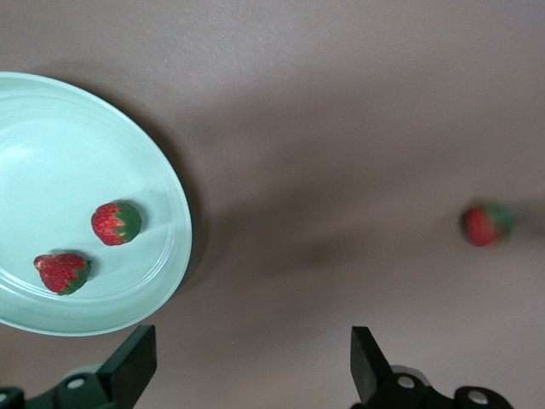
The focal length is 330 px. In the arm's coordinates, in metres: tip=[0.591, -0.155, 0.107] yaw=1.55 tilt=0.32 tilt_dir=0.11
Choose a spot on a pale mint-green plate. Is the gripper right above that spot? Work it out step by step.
Pale mint-green plate: pixel (74, 155)
Spot straight below the gripper: (255, 231)
Gap right in the picture ≈ -0.125 m
Gap up in the picture ≈ 0.067 m
Picture right, in the arm's axes = (cos(yaw), sin(yaw)) = (cos(1.55), sin(1.55)) = (0.021, 1.000)
Picture up, in the arm's axes = (-sin(yaw), cos(yaw)) = (-1.000, 0.021)
Move = gap right × picture right + gap up × picture up = -0.125 × (0.021, 1.000) + 0.067 × (-1.000, 0.021) = (-0.070, -0.124) m
Goal = tip + move = (0.591, -0.155) + (-0.070, -0.124) = (0.521, -0.279) m
Distance to move = √((-0.070)² + (-0.124)²) = 0.142 m
Lined up (within 0.02 m)? 0.142 ≥ 0.02, so no
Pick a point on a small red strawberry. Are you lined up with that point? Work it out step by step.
Small red strawberry: pixel (65, 272)
Spot straight below the gripper: (255, 231)
Gap right in the picture ≈ -0.141 m
Gap up in the picture ≈ -0.014 m
Picture right, in the arm's axes = (cos(yaw), sin(yaw)) = (cos(1.55), sin(1.55)) = (0.021, 1.000)
Picture up, in the arm's axes = (-sin(yaw), cos(yaw)) = (-1.000, 0.021)
Move = gap right × picture right + gap up × picture up = -0.141 × (0.021, 1.000) + (-0.014) × (-1.000, 0.021) = (0.011, -0.141) m
Goal = tip + move = (0.591, -0.155) + (0.011, -0.141) = (0.602, -0.296) m
Distance to move = √(0.011² + (-0.141)²) = 0.141 m
Lined up (within 0.02 m)? 0.141 ≥ 0.02, so no
